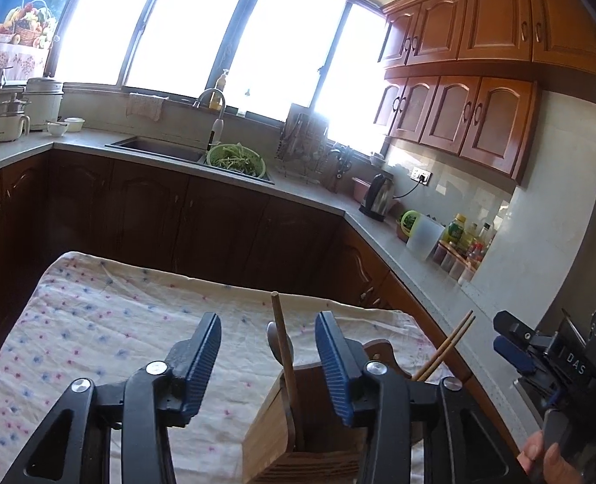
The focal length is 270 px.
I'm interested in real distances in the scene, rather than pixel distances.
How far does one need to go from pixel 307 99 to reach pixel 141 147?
1120mm

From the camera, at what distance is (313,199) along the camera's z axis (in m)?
1.228

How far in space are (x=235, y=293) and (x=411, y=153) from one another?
1.674 meters

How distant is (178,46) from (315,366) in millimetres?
1944

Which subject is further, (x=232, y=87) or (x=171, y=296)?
(x=232, y=87)

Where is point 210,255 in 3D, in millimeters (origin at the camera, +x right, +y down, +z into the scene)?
(-404, 60, 1201)

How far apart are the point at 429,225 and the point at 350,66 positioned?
4.472 feet

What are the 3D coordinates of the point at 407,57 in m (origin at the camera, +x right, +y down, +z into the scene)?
(0.655, -1.035, 1.163)

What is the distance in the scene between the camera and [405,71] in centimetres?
126.6

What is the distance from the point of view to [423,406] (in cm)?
6.7

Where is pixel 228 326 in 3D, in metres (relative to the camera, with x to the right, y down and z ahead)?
(-0.106, 0.132, 0.395)

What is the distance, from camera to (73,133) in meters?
0.946

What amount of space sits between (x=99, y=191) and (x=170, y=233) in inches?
15.51

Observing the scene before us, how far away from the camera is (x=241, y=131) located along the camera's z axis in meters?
1.470

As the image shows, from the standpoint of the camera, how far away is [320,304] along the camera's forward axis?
0.511 m

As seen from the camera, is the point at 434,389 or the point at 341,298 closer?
the point at 434,389

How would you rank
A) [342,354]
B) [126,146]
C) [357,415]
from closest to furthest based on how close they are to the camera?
[357,415], [342,354], [126,146]

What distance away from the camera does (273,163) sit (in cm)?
149.2

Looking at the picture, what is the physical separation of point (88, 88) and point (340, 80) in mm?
1751

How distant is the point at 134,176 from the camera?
95.0 cm

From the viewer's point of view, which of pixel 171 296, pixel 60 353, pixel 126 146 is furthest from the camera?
pixel 126 146

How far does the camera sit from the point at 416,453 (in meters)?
0.277

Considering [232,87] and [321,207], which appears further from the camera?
[232,87]
